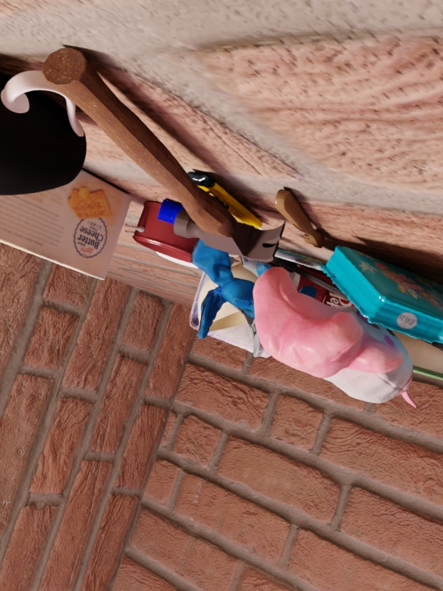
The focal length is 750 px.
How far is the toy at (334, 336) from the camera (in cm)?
76.1
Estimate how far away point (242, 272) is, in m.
1.042
